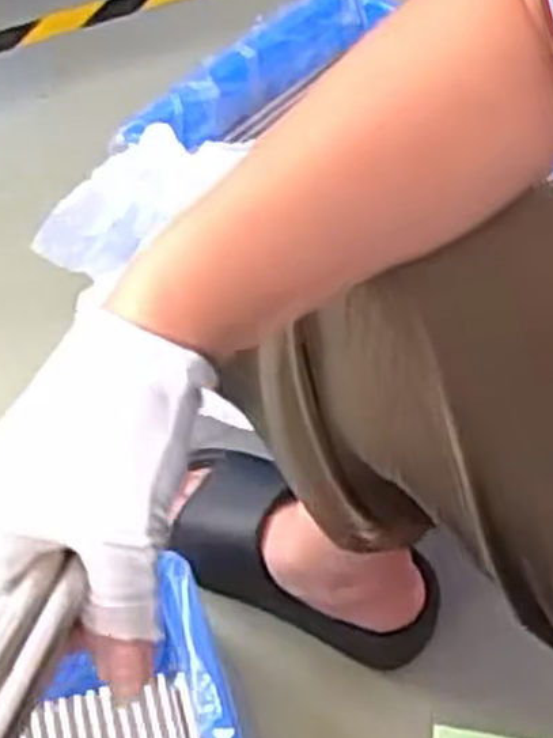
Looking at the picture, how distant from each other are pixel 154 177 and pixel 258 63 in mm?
174

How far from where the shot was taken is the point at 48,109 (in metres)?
1.116

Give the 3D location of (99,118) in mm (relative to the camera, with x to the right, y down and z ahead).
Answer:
(-199, -282, 1131)

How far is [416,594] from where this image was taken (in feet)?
2.459

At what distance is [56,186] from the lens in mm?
1028

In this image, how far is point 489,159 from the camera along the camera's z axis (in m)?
0.388

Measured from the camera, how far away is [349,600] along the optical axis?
2.405 ft

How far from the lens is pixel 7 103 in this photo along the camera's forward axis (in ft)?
3.624

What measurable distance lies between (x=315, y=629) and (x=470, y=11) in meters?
0.536

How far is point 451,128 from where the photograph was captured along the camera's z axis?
0.370 meters

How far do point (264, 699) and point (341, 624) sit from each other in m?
0.077

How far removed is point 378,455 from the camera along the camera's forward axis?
49.2 cm

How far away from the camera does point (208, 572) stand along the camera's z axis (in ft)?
2.694

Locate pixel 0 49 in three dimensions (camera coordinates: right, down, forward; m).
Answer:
(-0.326, -0.378, 1.178)

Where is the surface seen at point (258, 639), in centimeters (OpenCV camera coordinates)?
(-1.4, 20.8, 81.0)
